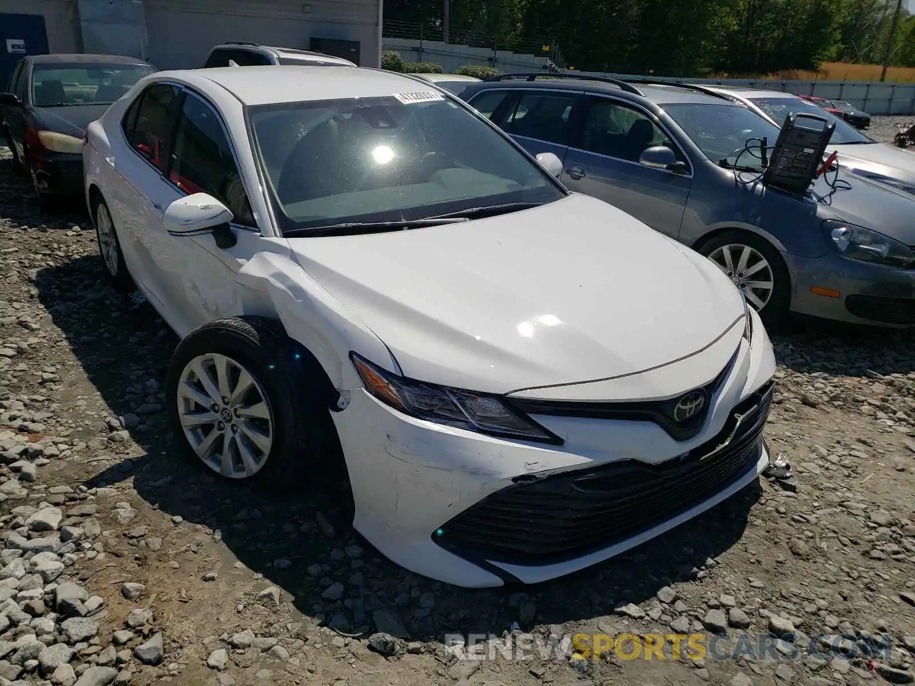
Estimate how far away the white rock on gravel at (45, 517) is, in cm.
284.0
